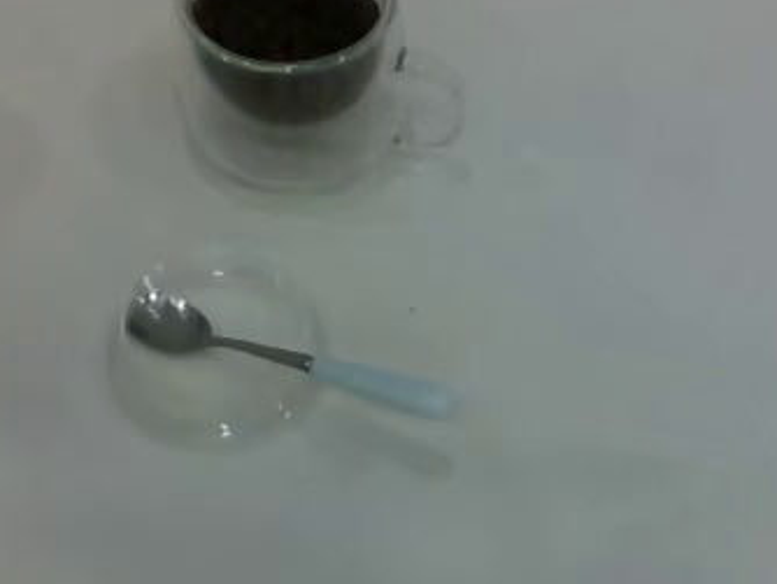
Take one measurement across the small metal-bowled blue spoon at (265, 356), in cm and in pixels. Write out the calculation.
True span: about 13.2 cm
Endpoints: (128, 307), (437, 418)
Span in the image = sqrt((437 - 128)^2 + (418 - 307)^2) = 328 px
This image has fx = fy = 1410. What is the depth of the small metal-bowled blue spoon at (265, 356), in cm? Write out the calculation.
Distance = focal length * true span / span in the image = 1410 * 13.2 / 328 = 56.7 cm
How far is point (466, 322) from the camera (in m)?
0.578
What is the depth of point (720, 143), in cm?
63.5
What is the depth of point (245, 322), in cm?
57.4
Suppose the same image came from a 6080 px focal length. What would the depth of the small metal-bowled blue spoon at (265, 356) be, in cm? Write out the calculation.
Distance = focal length * true span / span in the image = 6080 * 13.2 / 328 = 244.7 cm
